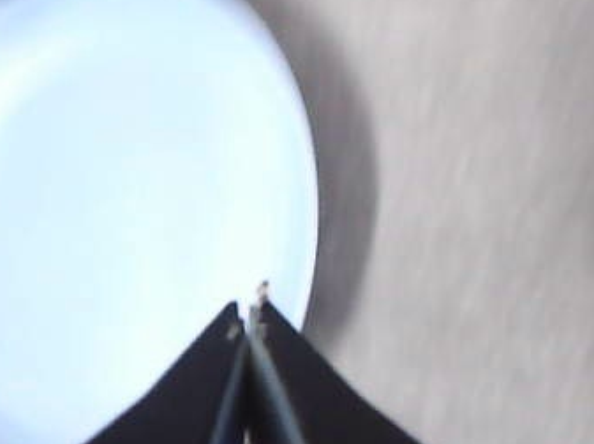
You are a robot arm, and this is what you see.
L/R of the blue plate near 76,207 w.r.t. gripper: Left
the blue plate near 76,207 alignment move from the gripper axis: 65 mm left and 49 mm down
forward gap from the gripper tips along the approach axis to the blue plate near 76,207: 168 mm
